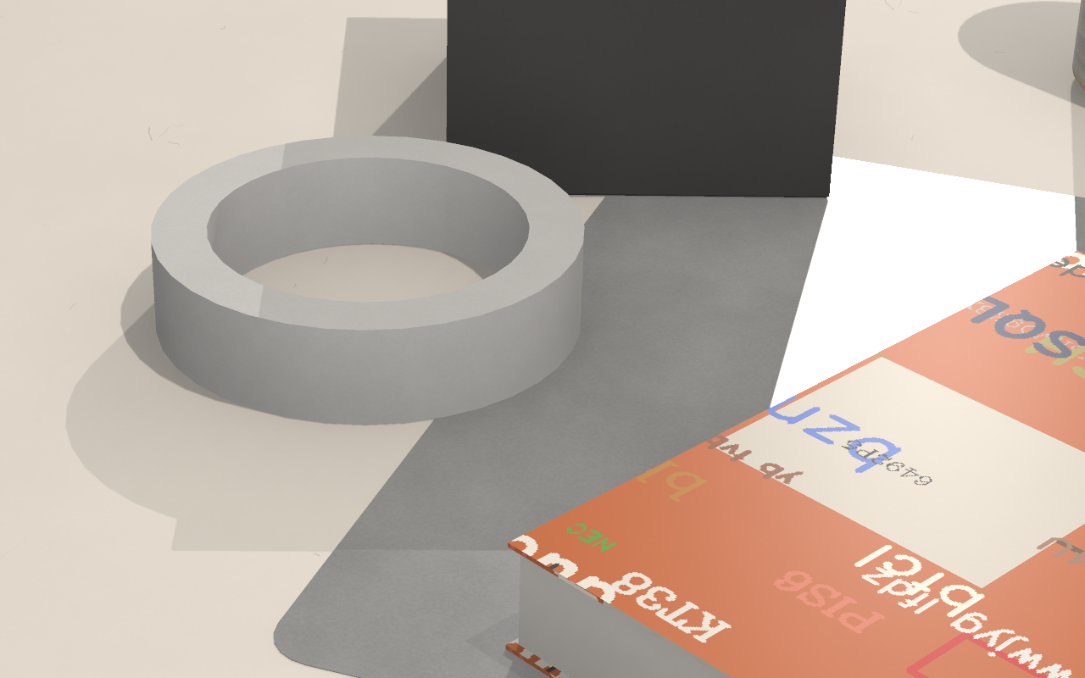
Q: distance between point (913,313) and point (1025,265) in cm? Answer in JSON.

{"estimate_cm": 4.2}

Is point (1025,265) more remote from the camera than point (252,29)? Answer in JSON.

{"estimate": false}

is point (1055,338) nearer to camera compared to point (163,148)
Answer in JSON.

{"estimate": true}

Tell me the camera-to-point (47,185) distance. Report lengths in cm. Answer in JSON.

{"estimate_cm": 67.3}

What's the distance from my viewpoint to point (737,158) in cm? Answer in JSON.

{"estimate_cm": 66.9}

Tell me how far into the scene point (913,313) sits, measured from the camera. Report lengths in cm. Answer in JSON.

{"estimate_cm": 62.1}

